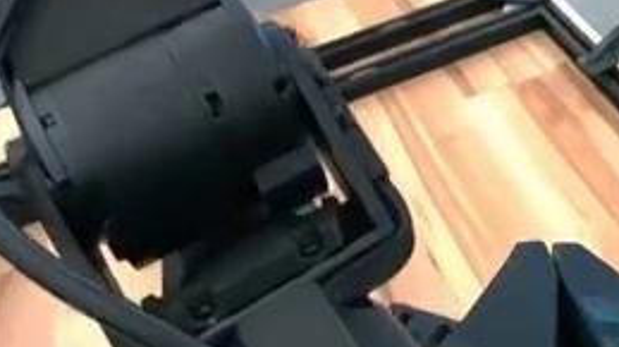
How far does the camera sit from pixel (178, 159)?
Approximately 20.6cm.

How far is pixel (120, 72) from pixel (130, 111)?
Approximately 1.1cm.

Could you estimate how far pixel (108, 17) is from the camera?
Approximately 22.1cm.

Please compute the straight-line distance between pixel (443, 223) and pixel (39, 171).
Approximately 43.1cm.

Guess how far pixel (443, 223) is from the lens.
Approximately 60.2cm.

